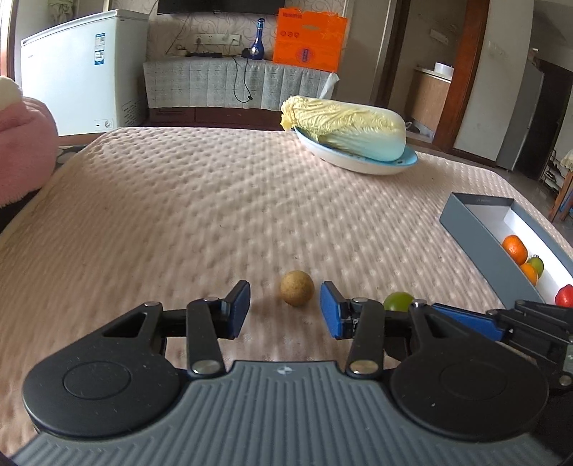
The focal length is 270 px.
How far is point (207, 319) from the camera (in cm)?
8.4
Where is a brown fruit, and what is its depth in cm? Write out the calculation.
Position in the image: (297, 288)
Edge pixels: (297, 270), (297, 307)
Size in pixels = 307 - 270 = 37 px
Actual size ≈ 2.4 cm
Depth = focal length · actual size / size in pixels = 270 · 2.4 / 37 = 17.5 cm
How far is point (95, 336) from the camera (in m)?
0.062
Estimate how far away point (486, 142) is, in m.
2.277
